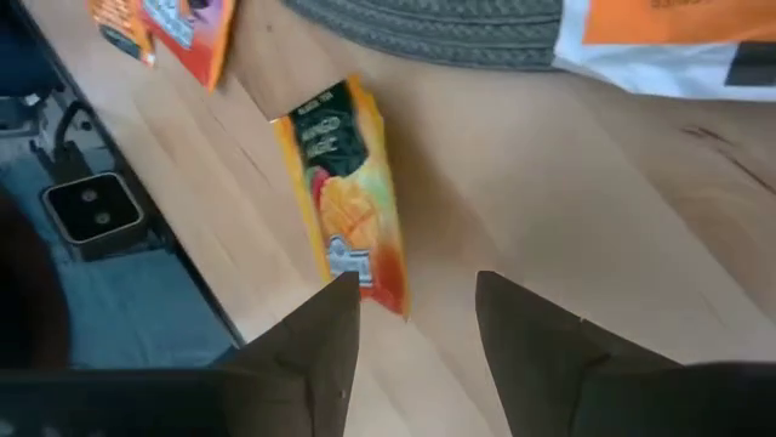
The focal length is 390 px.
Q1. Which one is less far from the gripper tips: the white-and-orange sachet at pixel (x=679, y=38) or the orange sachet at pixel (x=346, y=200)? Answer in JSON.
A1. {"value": "orange sachet"}

